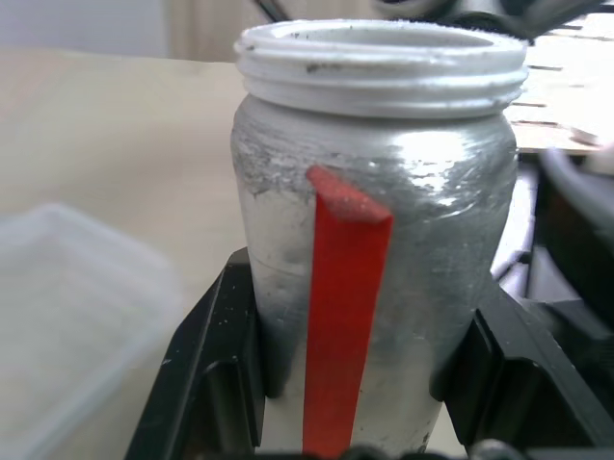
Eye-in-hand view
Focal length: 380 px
From the viewpoint of this photo, the jar located at <373, 191> is 0.053 m away.
The distance from the camera to the spot at pixel <472, 430> comes out to 0.067 m.
The actual distance between the jar located at <373, 191> and the spot at pixel <472, 430> is close to 0.048 m.
Looking through the camera, the spot at pixel <473, 363> is about 0.064 m away.
The 3D distance between the spot at pixel <446, 171> and the spot at pixel <326, 378> comes to 0.038 m.
As the crow flies, the spot at pixel <462, 405> to the spot at pixel <423, 369> is 0.013 m.
